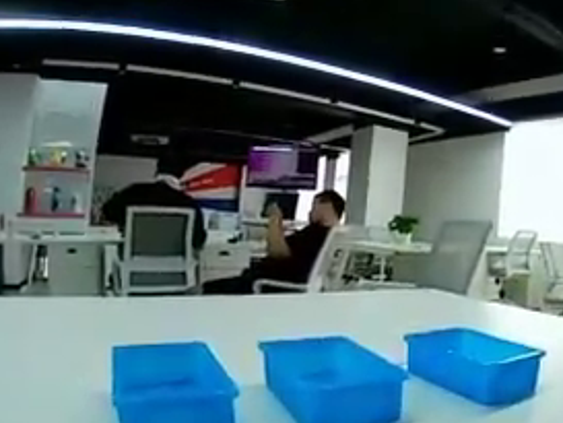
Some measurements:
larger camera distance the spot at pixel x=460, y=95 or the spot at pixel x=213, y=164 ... The spot at pixel x=213, y=164.
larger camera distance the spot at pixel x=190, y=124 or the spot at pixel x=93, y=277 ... The spot at pixel x=190, y=124.
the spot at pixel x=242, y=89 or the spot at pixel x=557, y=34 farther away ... The spot at pixel x=242, y=89.
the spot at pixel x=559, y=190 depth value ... 3.9 m.
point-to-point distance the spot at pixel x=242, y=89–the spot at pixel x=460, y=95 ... 2.6 m.
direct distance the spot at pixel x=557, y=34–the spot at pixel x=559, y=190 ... 1.9 m.
